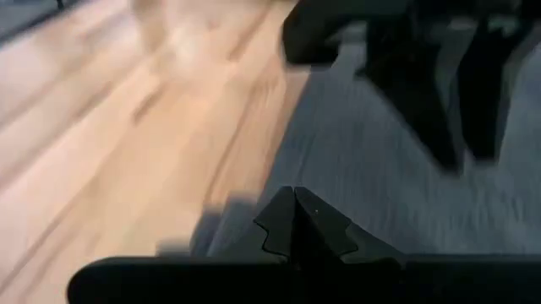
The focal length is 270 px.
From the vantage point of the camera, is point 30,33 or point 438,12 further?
point 30,33

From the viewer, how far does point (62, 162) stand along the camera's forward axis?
180mm

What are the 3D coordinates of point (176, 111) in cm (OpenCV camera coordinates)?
(-7.6, -3.4, 22.0)

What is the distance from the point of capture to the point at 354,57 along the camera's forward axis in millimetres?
295

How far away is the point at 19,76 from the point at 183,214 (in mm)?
210

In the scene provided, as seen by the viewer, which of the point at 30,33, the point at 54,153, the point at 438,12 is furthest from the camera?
the point at 30,33

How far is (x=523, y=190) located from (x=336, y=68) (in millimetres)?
180

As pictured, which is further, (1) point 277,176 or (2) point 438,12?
(1) point 277,176

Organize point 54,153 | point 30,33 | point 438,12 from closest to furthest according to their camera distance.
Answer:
point 438,12 → point 54,153 → point 30,33

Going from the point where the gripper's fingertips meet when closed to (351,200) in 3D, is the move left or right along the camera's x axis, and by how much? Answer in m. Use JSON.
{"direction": "right", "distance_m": 0.042}

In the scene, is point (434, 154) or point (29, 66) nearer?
point (434, 154)

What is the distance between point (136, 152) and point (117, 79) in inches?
3.69

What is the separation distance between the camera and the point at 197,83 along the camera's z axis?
24.7 cm

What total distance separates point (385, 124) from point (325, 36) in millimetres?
116

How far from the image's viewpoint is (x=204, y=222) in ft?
0.521

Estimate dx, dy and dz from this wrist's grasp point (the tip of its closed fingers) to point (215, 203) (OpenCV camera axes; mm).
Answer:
(-44, 13, 58)

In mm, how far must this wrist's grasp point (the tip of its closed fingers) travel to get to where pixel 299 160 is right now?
88

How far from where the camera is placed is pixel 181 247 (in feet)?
0.486

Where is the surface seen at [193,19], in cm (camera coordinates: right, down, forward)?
(-9.3, -16.3, 32.9)

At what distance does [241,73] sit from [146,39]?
0.387 ft

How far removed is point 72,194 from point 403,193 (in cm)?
21.2

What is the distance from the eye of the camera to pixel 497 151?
16.2 cm

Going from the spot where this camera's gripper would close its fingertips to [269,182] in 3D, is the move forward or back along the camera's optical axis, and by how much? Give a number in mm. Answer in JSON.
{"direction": "forward", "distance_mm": 71}

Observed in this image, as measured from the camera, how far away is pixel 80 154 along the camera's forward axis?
0.185 m

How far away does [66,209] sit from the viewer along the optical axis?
6.24 inches

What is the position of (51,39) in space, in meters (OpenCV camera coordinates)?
(-0.226, -0.118, 0.280)

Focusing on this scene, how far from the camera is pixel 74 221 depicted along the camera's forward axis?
154 mm
